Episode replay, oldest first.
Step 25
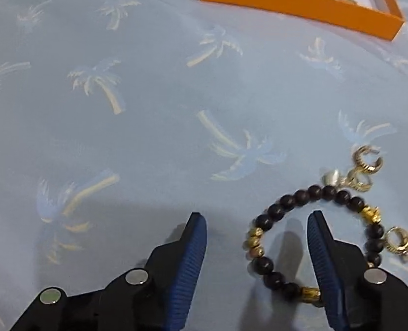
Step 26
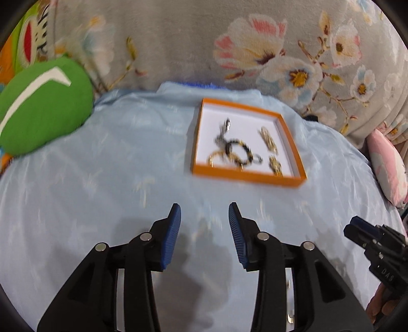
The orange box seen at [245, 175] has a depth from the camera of 24.1 cm.
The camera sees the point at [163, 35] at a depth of 27.6 cm.
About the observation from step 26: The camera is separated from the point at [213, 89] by 37.8 cm.
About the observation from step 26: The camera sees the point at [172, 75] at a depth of 37.6 cm.
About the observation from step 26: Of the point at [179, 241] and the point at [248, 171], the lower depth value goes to the point at [179, 241].
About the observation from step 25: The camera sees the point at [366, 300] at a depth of 6.8 cm.
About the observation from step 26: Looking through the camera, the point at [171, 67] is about 35.6 cm away.
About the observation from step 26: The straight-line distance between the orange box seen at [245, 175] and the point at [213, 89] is 25.8 cm.
